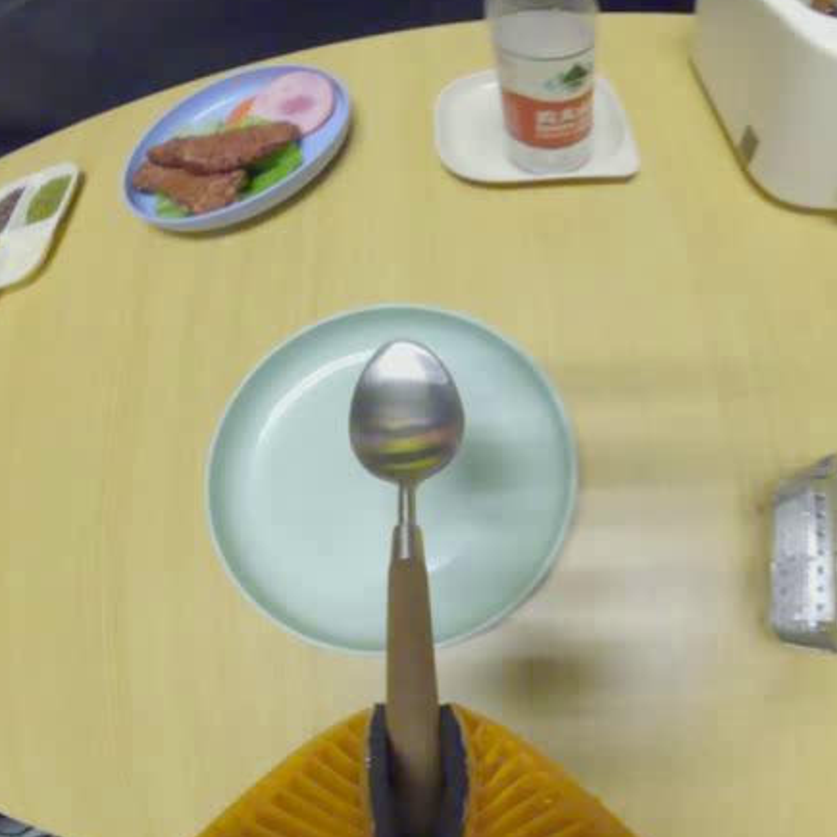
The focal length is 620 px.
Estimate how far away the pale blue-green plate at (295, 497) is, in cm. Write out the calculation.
Real size ≈ 20.4 cm
Edge pixels: (206, 480), (576, 480)
Apparent size = 576 - 206 = 370 px
Distance from the camera = focal length × real size / apparent size = 620 × 20.4 / 370 = 34.2 cm
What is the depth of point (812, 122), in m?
0.253
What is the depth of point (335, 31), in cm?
53.8
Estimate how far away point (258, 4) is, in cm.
48.3
